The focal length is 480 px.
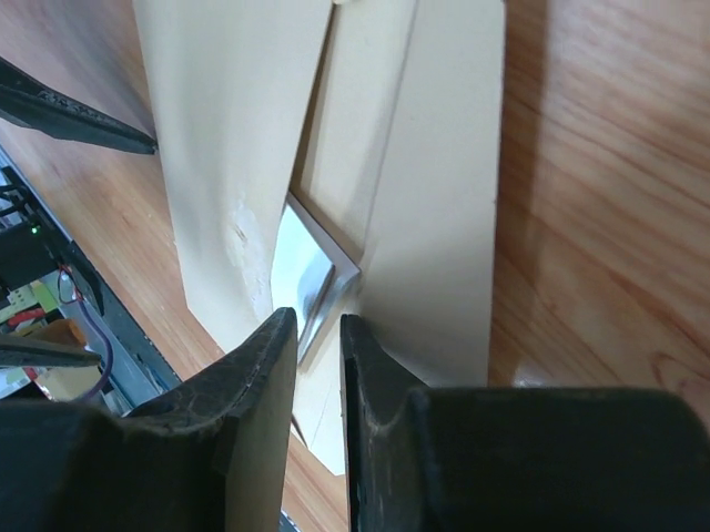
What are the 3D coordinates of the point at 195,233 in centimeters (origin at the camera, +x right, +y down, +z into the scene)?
(-7.1, -1.5, 20.8)

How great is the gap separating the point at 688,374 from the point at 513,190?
0.144 feet

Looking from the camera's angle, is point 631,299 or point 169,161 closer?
point 631,299

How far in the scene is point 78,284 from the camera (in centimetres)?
51.2

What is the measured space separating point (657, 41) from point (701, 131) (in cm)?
1.3

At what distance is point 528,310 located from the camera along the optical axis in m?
0.102

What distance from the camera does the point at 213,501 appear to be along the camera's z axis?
6.1 cm

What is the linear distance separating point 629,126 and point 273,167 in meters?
0.090

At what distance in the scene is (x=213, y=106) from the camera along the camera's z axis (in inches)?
5.71

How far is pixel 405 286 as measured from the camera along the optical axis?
0.395ft

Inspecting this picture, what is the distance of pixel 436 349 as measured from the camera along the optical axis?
12.4 centimetres

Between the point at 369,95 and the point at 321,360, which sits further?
the point at 321,360

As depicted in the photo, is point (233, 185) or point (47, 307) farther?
point (47, 307)

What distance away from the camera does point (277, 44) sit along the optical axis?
110 millimetres

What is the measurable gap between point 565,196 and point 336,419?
14.6cm

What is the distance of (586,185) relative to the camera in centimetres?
8.0

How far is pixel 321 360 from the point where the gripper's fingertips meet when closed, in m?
0.037

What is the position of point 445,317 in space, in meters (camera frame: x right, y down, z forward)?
(0.022, 0.012, 0.115)

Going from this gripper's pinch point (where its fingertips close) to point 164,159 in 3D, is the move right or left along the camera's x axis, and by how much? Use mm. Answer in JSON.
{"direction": "left", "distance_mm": 67}

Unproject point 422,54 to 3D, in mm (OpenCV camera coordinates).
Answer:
(12, -38, 86)

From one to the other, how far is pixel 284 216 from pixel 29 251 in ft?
1.536

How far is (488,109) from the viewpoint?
0.267ft

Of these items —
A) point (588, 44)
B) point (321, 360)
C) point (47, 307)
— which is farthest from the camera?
point (47, 307)

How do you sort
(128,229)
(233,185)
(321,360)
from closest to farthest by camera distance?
1. (233,185)
2. (321,360)
3. (128,229)

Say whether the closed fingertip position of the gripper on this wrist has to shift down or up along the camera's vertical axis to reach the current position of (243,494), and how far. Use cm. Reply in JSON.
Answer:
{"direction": "down", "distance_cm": 1.9}

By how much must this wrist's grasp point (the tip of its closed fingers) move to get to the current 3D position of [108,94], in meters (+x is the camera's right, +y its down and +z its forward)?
(-0.099, -0.094, 0.059)

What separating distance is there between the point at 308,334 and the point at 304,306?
0.016m
